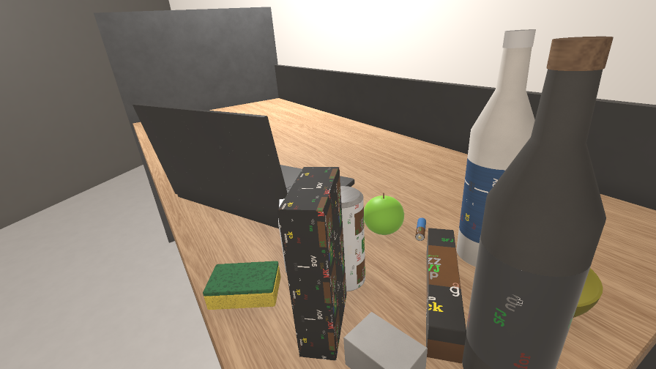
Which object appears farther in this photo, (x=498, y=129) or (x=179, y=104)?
(x=179, y=104)

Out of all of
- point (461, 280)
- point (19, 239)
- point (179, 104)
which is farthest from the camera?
point (19, 239)

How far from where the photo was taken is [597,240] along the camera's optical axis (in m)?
0.225

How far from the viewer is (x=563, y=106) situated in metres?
0.205

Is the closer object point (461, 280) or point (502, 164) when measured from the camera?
point (502, 164)

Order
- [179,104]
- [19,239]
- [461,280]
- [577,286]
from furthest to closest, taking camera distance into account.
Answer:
[19,239] → [179,104] → [461,280] → [577,286]

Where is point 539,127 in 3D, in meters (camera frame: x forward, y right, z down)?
(0.220, 0.142, -0.038)

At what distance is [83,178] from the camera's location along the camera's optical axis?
2399 millimetres

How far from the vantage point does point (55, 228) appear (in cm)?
194.2

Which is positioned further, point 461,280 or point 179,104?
point 179,104

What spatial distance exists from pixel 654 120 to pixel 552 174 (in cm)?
50.3

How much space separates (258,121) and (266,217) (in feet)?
0.636

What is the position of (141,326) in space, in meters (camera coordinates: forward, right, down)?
(1.221, -0.690, 0.527)

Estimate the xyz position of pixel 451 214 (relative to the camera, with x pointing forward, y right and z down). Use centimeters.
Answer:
(59.3, 22.2, 5.5)

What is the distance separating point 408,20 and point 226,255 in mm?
2364

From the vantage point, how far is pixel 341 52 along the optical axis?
103.20 inches

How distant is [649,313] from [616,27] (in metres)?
2.401

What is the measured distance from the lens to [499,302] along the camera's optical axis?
0.852ft

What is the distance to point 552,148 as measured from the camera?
0.709 ft

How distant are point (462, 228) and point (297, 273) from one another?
0.275 meters

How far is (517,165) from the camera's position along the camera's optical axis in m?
0.235

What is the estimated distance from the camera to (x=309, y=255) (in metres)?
0.293

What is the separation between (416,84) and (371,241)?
57.5cm
